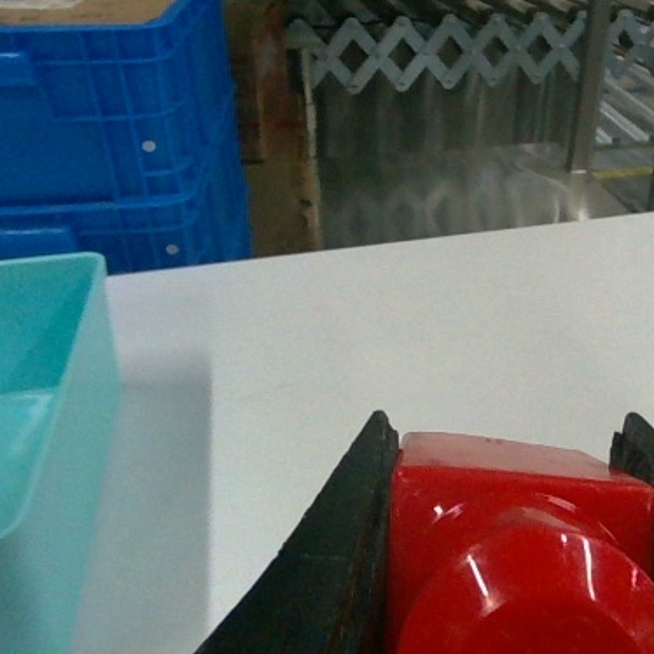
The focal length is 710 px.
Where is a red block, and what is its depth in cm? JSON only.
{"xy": [521, 542], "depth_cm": 6.7}
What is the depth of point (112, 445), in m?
0.451
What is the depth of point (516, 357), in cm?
55.4
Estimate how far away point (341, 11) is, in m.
1.614
